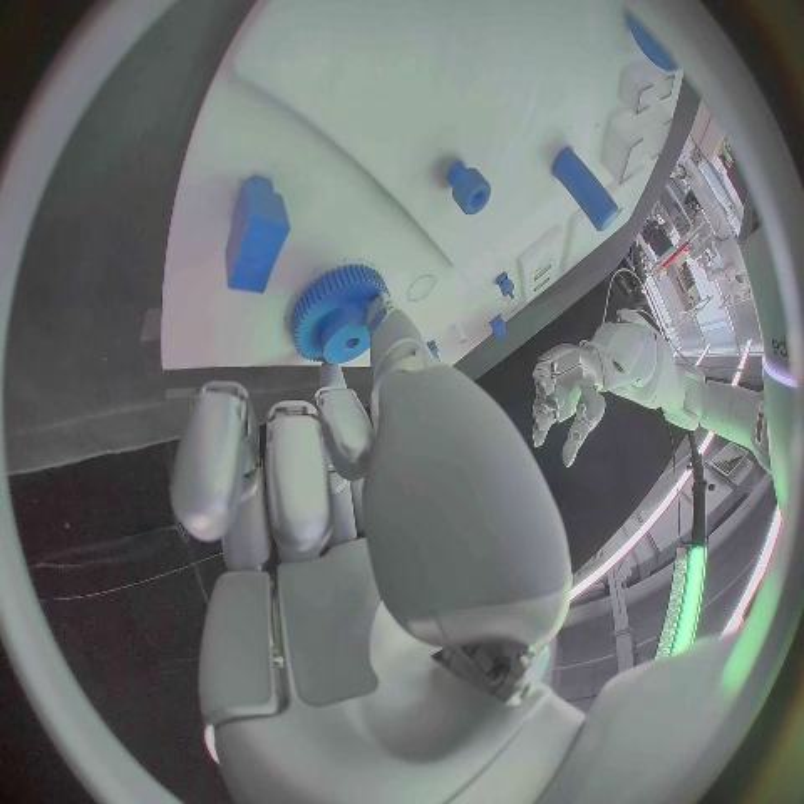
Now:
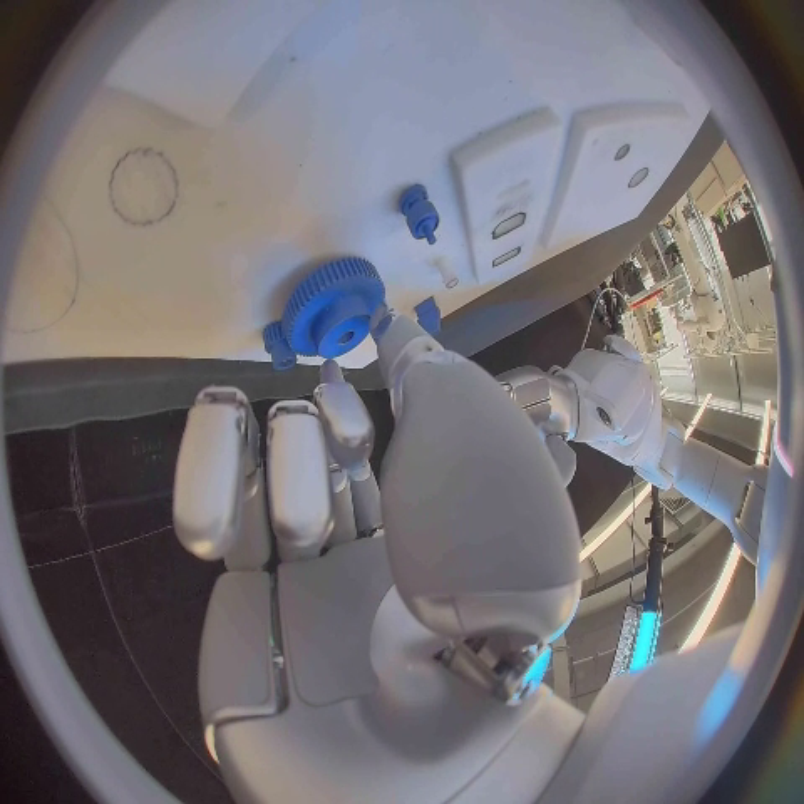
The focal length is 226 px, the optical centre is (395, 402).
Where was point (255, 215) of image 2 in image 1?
[447, 295]
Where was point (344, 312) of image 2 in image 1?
moved
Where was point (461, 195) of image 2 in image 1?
[521, 270]
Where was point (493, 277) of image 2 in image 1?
[534, 295]
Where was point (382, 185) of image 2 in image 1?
[491, 275]
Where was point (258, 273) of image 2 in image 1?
[435, 318]
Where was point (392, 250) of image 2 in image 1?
[488, 298]
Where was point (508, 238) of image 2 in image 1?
[542, 276]
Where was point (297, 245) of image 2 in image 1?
[454, 304]
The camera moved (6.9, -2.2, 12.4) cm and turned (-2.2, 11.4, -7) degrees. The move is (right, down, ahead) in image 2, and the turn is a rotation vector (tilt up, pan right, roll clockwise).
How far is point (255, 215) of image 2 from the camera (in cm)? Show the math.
Same point in image 1: (447, 295)
Lens distortion: too large to triangulate
Depth ≈ 6.2 cm
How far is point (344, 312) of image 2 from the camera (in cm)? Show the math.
Same point in image 1: it moved, so can't triangulate
Depth ≈ 11.2 cm
